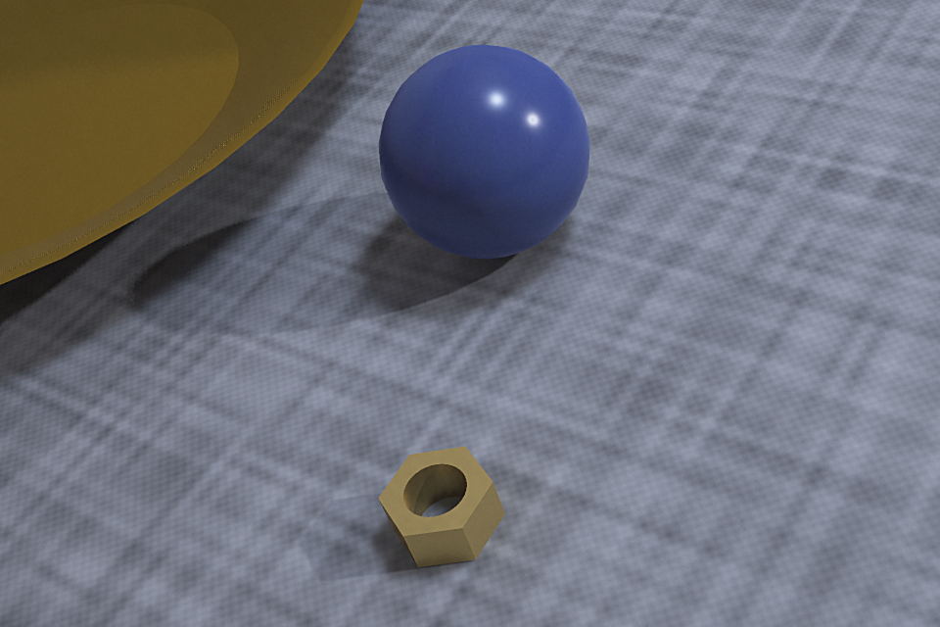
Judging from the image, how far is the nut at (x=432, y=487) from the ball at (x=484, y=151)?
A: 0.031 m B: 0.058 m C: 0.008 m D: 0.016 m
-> B
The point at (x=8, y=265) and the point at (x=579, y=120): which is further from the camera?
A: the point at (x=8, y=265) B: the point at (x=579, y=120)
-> A
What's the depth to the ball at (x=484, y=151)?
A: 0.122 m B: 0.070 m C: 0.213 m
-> C
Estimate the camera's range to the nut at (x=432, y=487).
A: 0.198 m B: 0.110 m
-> A
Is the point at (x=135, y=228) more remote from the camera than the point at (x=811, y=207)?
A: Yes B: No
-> A
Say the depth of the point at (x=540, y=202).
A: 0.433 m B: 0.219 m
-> B
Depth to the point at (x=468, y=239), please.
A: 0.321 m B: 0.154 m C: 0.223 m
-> C
